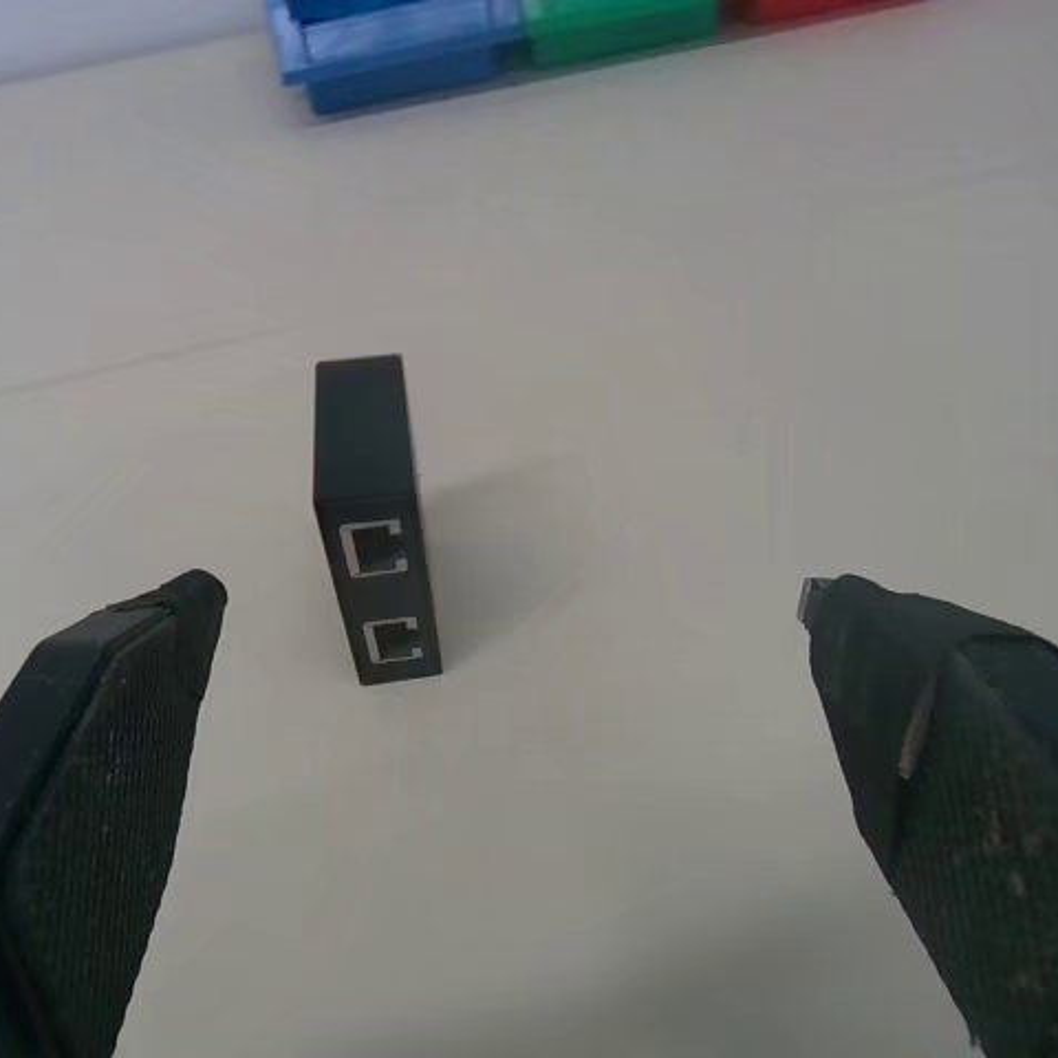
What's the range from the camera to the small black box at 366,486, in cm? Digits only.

16.0

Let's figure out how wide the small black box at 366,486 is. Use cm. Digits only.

1.9

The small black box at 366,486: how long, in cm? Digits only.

6.8

